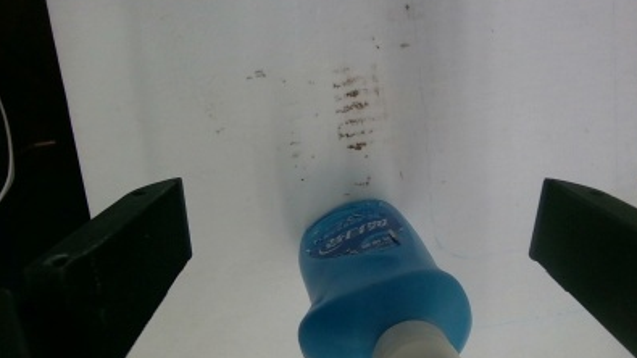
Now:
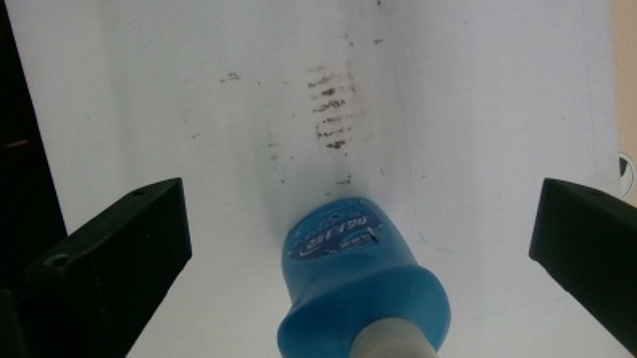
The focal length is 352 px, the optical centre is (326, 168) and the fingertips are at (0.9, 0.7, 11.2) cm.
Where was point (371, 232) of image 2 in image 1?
[391, 234]
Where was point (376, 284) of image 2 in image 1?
[399, 286]
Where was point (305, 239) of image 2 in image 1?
[324, 238]
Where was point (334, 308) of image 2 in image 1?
[357, 309]
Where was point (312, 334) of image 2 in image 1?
[334, 333]
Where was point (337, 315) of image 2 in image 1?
[360, 315]
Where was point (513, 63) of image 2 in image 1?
[538, 73]
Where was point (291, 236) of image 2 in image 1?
[309, 234]
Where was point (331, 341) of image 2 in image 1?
[354, 341]
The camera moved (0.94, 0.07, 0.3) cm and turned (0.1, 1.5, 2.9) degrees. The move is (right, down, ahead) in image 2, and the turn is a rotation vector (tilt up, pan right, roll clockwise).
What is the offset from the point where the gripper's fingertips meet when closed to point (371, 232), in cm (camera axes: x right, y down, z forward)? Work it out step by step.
Match in image 1: (391, 234)
Lens distortion: small
Corrected for the turn = (391, 234) rotated by (-0.1, -1.5, -2.9) degrees = (385, 231)
Parallax in x = 385 − 371 = 14 px
Pixels from centre = 385 − 326 = 59 px
Depth = (focal length × move right − pixels from centre × move ahead) ÷ parallax = (352 × 0.94 − 59 × 0.3) ÷ 14 = (330.88 − 17.7) ÷ 14 = 313.18 ÷ 14 = 22.4 cm
Right of the camera = (x − centre x) × depth ÷ focal length = (371 − 326) × 22.4 ÷ 352 = 2.9 cm
Down from the camera = (y − centre y) × depth ÷ focal length = (232 − 168) × 22.4 ÷ 352 = 4.1 cm
Offset = (right, down, depth) − fingertips = (2.9, 4.1, 22.4) − (0.9, 0.7, 11.2) = (2.0, 3.4, 11.2) cm
Between the fingers? no
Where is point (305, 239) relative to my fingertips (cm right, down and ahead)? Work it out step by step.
Match in image 1: (324, 238)
Lens distortion: small
Corrected for the turn = (324, 238) rotated by (-0.1, -1.5, -2.9) degrees = (318, 239)
Parallax in x = 318 − 305 = 13 px
Pixels from centre = 318 − 326 = -8 px
Depth = (focal length × move right − pixels from centre × move ahead) ÷ parallax = (352 × 0.94 − (-8) × 0.3) ÷ 13 = (330.88 − (-2.4)) ÷ 13 = 333.28 ÷ 13 = 25.6 cm
Right of the camera = (x − centre x) × depth ÷ focal length = (305 − 326) × 25.6 ÷ 352 = -1.5 cm
Down from the camera = (y − centre y) × depth ÷ focal length = (239 − 168) × 25.6 ÷ 352 = 5.2 cm
Offset = (right, down, depth) − fingertips = (-1.5, 5.2, 25.6) − (0.9, 0.7, 11.2) = (-2.4, 4.5, 14.4) cm
Between the fingers? no
